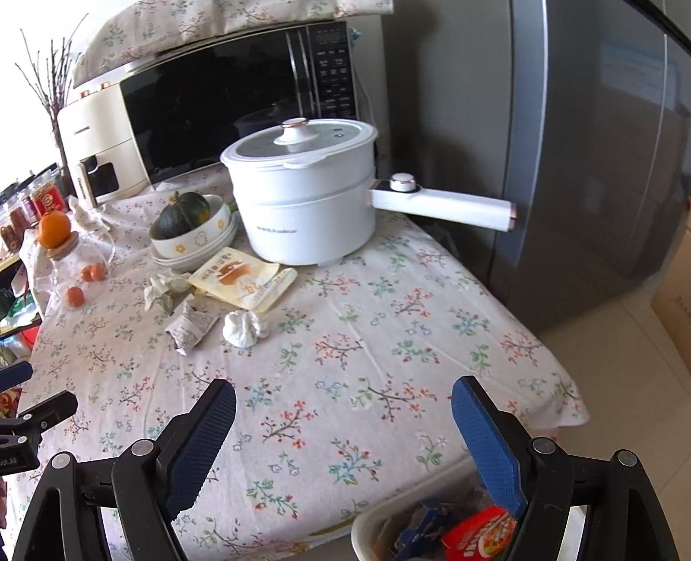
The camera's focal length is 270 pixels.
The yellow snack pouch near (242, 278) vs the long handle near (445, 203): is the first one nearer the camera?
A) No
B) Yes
A
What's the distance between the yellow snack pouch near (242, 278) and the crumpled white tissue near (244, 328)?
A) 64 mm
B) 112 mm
B
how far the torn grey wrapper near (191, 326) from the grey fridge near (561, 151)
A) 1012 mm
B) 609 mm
B
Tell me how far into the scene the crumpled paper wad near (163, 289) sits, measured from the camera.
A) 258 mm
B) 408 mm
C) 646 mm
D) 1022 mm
B
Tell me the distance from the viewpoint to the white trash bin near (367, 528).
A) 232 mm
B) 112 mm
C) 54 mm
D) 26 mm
A
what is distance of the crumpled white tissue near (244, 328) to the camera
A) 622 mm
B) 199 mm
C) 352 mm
C
